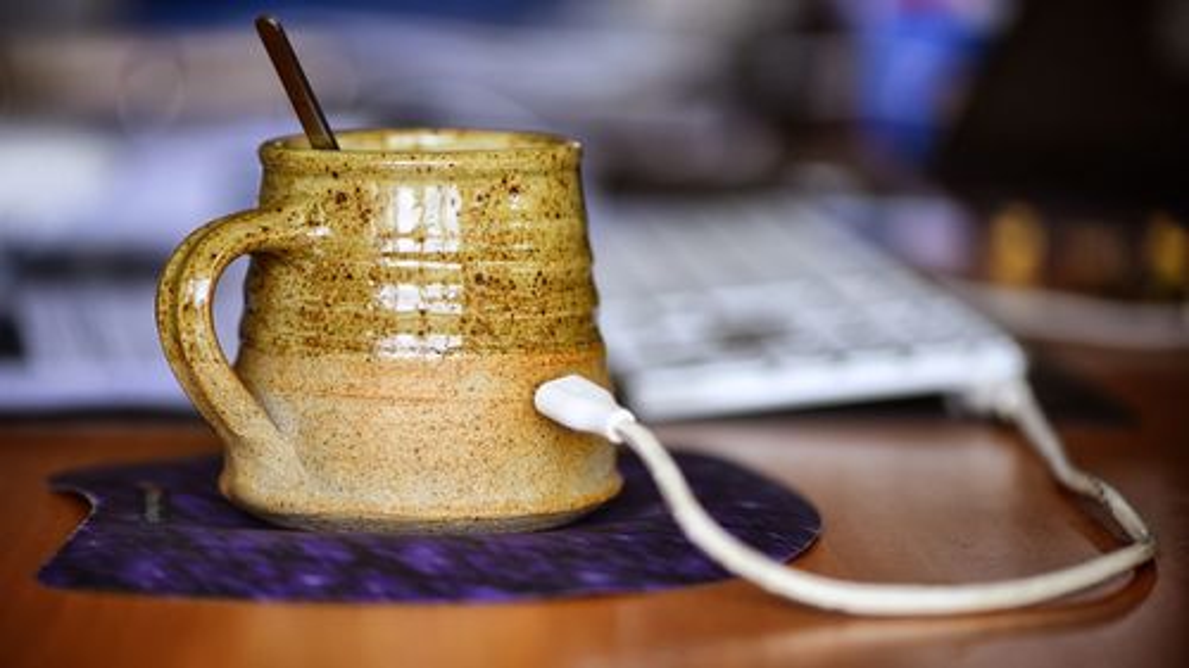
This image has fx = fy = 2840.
the speckled glazed mug at pixel 400,336 width estimate:
100 millimeters
shallower of the metal spoon at pixel 296,84 and the white keyboard at pixel 774,314:
the metal spoon
length (the patterned fabric mat at pixel 403,569):
181 millimeters
